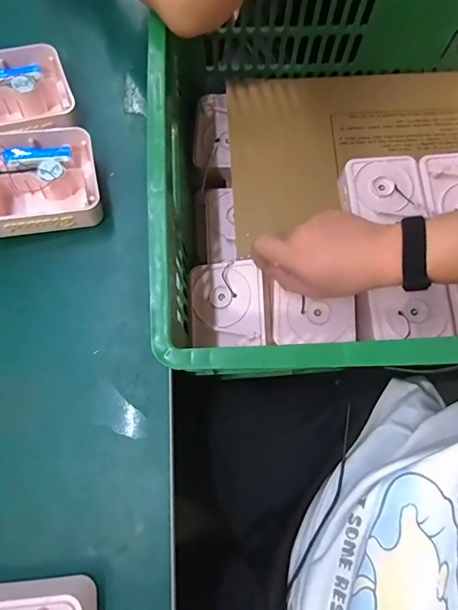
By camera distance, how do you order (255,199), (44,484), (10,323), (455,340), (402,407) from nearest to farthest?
(455,340), (44,484), (10,323), (402,407), (255,199)

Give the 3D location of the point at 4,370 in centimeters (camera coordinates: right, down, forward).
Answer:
(-22.5, 6.6, 40.7)

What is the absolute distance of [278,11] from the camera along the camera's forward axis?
519 mm

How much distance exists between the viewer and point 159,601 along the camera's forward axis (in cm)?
36.0

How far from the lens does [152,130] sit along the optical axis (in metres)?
0.40

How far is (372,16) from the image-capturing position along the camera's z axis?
0.54 m

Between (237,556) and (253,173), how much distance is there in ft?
1.63

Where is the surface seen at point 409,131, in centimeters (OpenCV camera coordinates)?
(26.4, -25.4, 59.5)

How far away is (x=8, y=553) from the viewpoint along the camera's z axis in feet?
1.22

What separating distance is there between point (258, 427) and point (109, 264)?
0.26 meters

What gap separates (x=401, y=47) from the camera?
1.947 feet

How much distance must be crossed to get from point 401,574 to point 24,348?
0.41 metres

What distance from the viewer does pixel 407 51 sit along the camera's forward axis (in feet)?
1.97

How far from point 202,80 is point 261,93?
9.1 cm

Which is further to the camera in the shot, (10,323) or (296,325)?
(296,325)

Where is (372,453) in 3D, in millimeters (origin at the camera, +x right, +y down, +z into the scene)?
(160, 165, 452)

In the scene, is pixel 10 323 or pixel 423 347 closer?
pixel 423 347

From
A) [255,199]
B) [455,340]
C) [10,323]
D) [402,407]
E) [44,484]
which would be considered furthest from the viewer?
[255,199]

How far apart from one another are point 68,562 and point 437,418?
0.40 metres

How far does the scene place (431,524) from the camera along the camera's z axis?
35.2cm

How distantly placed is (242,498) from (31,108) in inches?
20.39

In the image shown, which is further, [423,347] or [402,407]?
[402,407]

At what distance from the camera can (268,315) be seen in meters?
0.49
